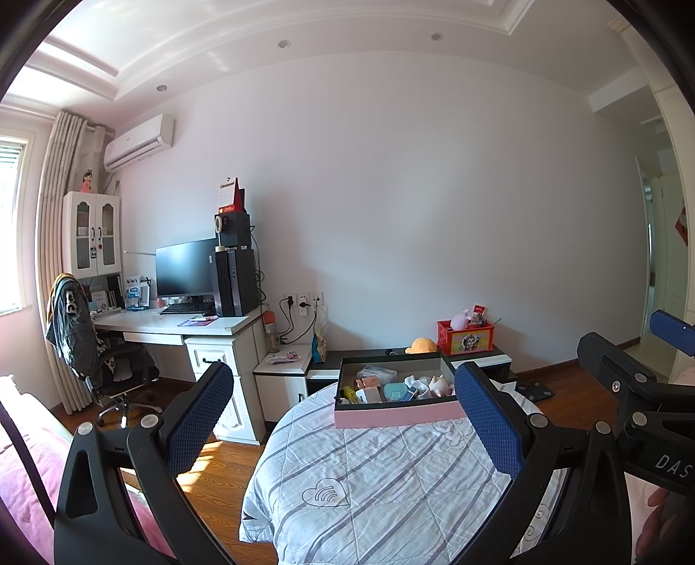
whether the pink box at column 398, row 415 is farther from the viewer than the quilt at column 369, row 478 Answer: Yes.
What's the depth to point column 260, row 91? Tell me briefly. Answer: It's about 1.56 meters away.
What's the distance between the pink box at column 398, row 415 and the quilt at column 369, row 478? Tell me briefly. Answer: roughly 0.16 meters
how far away is point column 376, row 274 from point column 364, row 430
Tell me briefly. Answer: 1.25 meters or so.
Of point column 364, row 430 and point column 167, row 120, which is a longer way from the camera? Tell me briefly. Answer: The more distant is point column 167, row 120.
Give me the direct distance from point column 471, row 200 to point column 217, row 80. Tell me briefly. Answer: Somewhere around 2.22 meters.
distance from point column 144, row 115 to point column 167, row 120? Tell me briefly. Answer: They're about 0.54 meters apart.
